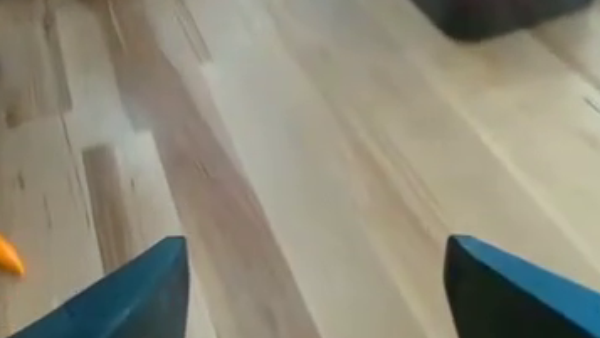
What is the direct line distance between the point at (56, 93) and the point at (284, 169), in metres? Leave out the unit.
0.174

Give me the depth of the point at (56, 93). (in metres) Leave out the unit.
0.364

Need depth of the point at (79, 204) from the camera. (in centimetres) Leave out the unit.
30.1

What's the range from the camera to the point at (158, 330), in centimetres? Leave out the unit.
8.2

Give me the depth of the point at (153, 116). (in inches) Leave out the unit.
13.6

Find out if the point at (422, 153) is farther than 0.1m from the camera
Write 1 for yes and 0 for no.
1

